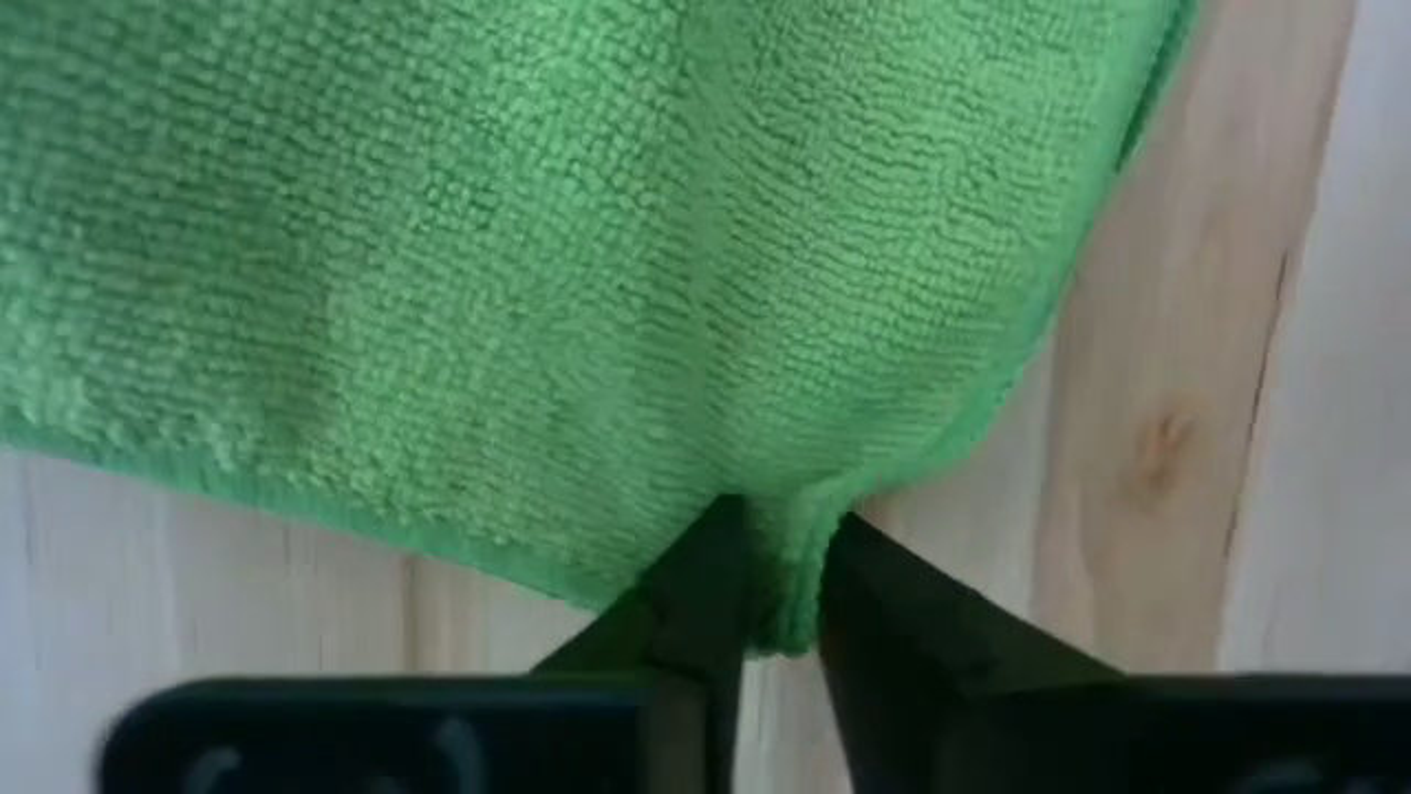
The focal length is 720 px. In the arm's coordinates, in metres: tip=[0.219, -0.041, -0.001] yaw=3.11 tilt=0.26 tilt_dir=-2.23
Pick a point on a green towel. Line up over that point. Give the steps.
Green towel: at (488, 274)
Going straight down, the gripper lands at: (777, 528)
Error right in the picture ≈ -0.040 m
Error up in the picture ≈ 0.039 m
Picture right, in the arm's axes = (cos(yaw), sin(yaw)) = (cos(3.11), sin(3.11)) = (-1.000, 0.032)
Picture up, in the arm's axes = (-sin(yaw), cos(yaw)) = (-0.032, -1.000)
Move = error right × picture right + error up × picture up = -0.040 × (-1.000, 0.032) + 0.039 × (-0.032, -1.000) = (0.039, -0.040) m
Goal = tip + move = (0.219, -0.041) + (0.039, -0.040) = (0.258, -0.081) m
Distance to move = √(0.039² + (-0.040)²) = 0.056 m
Already lined up (within 0.02 m)? 0.056 ≥ 0.02, so no
